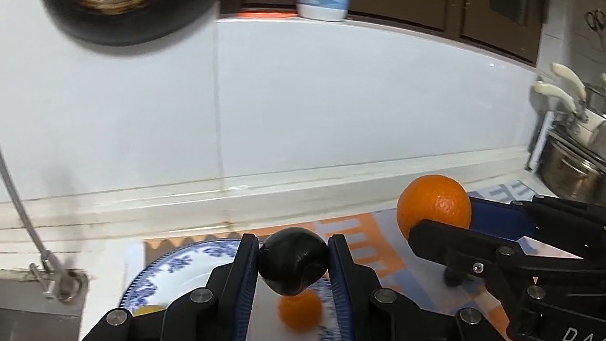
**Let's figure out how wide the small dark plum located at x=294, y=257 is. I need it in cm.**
3 cm.

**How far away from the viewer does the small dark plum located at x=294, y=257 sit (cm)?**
11 cm.

